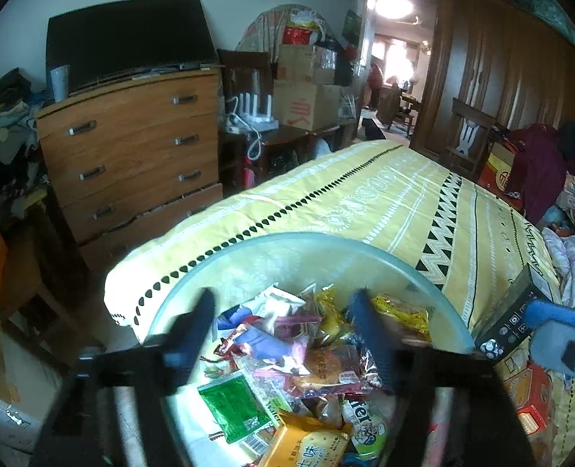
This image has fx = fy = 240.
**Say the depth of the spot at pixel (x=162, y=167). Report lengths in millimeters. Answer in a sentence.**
From the lens, the spot at pixel (x=162, y=167) is about 857 mm away.

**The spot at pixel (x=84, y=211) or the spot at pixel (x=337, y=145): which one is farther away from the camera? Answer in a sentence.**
From the camera's viewpoint, the farther of the spot at pixel (x=84, y=211) and the spot at pixel (x=337, y=145) is the spot at pixel (x=337, y=145).

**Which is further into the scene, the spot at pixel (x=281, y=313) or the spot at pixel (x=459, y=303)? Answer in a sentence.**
Between the spot at pixel (x=281, y=313) and the spot at pixel (x=459, y=303), the more distant from the lens is the spot at pixel (x=459, y=303).

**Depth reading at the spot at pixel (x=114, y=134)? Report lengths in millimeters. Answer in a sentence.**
The spot at pixel (x=114, y=134) sits 623 mm from the camera.

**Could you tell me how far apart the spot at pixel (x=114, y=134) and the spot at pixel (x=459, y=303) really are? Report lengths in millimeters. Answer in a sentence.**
From the spot at pixel (x=114, y=134) to the spot at pixel (x=459, y=303) it is 1104 mm.

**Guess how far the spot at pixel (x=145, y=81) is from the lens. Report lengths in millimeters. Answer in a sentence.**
The z-distance from the camera to the spot at pixel (x=145, y=81) is 609 mm.

